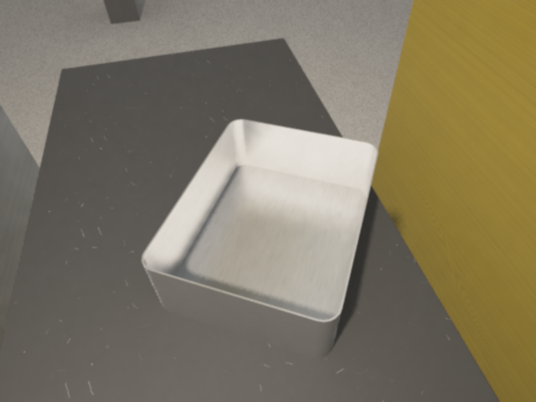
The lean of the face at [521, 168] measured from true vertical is 0°.
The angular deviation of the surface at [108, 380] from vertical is 90°.
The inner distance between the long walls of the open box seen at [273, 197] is 21.3 centimetres.
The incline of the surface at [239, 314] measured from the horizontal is 90°.
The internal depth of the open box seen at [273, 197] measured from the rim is 9.0 centimetres.
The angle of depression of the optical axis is 48°.
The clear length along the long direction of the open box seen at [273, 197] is 27.0 centimetres.
